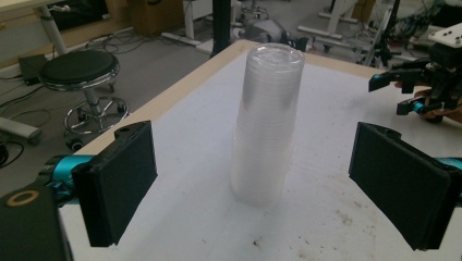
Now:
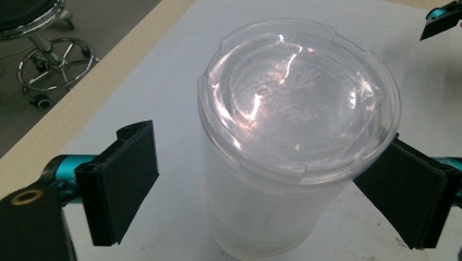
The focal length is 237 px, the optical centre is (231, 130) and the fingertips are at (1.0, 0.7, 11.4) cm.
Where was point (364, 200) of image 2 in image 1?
[334, 180]
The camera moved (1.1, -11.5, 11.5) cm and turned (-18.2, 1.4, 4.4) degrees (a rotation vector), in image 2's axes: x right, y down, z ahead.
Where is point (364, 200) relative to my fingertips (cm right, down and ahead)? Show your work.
Same point in image 1: (334, 180)
Lens distortion: small
With the camera's turn undone = (334, 180) rotated by (18.2, -1.4, -4.4) degrees = (327, 96)
Shift in y = 96 − 200 = -104 px
Pixels from centre = 96 − 130 = -34 px
Depth = (focal length × move down − pixels from centre × move ahead) ÷ shift = (237 × (-11.5) − (-34) × 11.5) ÷ (-104) = (-2725.5 − (-391)) ÷ (-104) = -2334.5 ÷ (-104) = 22.4 cm
Right of the camera ≈ 12.7 cm
Down from the camera ≈ 6.7 cm
Offset = (right, down, depth) − fingertips = (12.7, 6.7, 22.4) − (1.0, 0.7, 11.4) = (11.7, 6.0, 11.0) cm
If I closed now, would that point be between the fingertips? no
